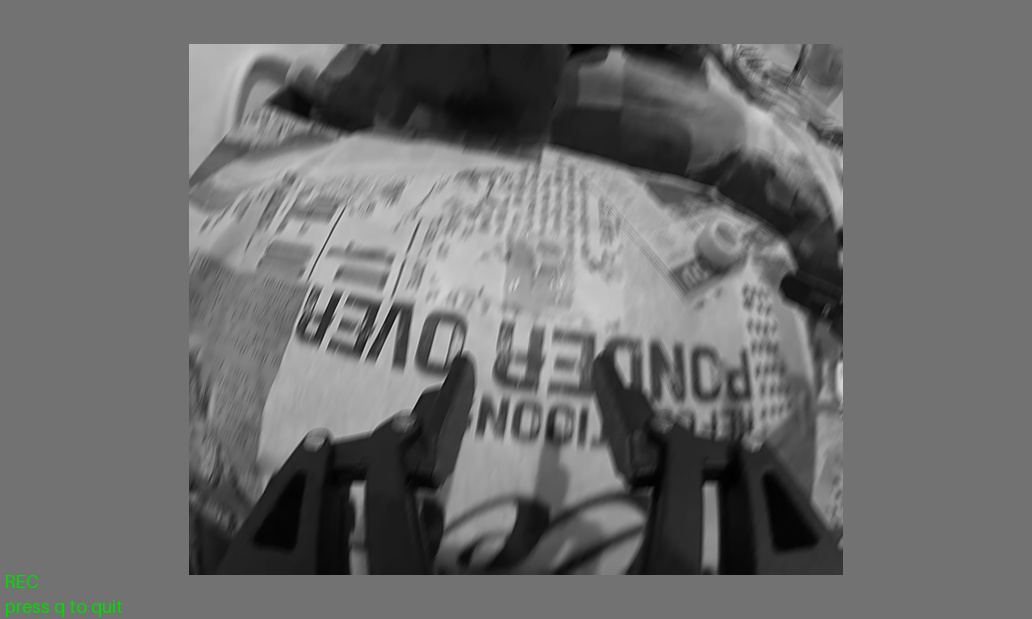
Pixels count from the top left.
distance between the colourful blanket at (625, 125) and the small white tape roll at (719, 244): 19.9 cm
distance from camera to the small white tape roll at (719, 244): 20.8 cm
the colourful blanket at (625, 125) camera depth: 30.7 cm
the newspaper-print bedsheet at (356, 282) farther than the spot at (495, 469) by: 4.4 cm
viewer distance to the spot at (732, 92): 30.2 cm
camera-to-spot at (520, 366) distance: 18.0 cm
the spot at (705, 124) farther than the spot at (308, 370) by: 12.2 cm
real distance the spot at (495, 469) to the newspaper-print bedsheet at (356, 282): 15.0 cm
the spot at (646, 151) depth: 31.8 cm
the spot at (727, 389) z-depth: 17.9 cm
